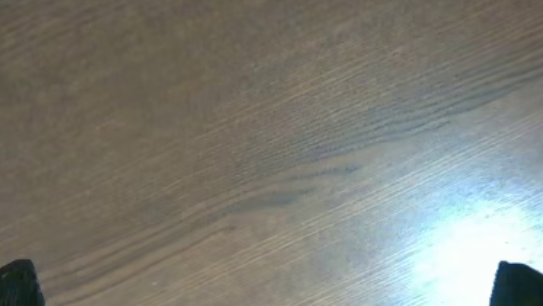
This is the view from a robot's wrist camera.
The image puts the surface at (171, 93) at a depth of 32.5 centimetres.
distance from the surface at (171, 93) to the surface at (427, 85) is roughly 18.2 centimetres
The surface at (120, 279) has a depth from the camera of 33.9 centimetres.
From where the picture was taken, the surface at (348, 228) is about 34.6 centimetres away.
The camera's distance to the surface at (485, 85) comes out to 34.1 centimetres.
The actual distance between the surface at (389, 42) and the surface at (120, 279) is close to 25.3 centimetres.
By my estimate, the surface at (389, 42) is 33.2 centimetres from the camera.
